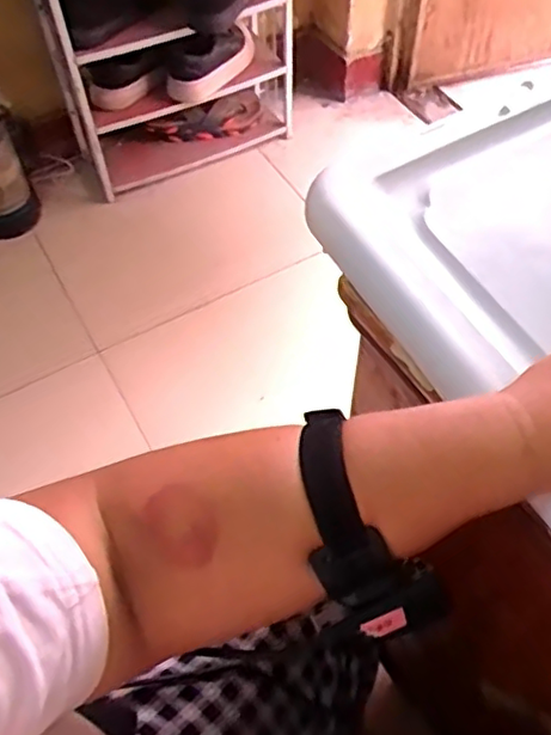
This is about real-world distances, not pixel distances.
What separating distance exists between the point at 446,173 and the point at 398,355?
0.14 metres

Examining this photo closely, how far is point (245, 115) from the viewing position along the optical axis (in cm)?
158.4

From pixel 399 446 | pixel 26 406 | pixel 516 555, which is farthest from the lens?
pixel 26 406

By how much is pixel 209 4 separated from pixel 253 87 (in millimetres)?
324

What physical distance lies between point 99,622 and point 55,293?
46.49 inches

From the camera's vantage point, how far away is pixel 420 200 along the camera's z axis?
46.0 cm

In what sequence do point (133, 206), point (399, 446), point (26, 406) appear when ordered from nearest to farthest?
point (399, 446)
point (26, 406)
point (133, 206)

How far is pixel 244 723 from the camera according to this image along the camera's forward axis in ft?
1.77

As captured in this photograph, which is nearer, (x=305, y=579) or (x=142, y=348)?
(x=305, y=579)

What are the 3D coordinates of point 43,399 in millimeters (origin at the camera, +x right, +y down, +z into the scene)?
(-450, 62, 1318)

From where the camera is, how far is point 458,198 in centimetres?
46.3

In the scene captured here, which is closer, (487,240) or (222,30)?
(487,240)

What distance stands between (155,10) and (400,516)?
121.3cm

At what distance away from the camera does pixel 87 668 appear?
0.30 m

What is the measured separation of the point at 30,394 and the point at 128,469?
104.8 centimetres

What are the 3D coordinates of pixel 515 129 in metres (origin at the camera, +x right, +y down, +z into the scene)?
(0.181, -0.180, 0.498)

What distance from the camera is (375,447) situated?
0.32 m

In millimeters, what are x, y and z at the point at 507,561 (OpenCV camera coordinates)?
(156, 130, 450)

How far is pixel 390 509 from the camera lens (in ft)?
1.01

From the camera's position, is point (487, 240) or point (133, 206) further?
point (133, 206)

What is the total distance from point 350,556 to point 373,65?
163.3cm

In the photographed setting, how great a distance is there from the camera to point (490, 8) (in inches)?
67.34

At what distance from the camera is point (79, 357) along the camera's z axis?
4.333ft
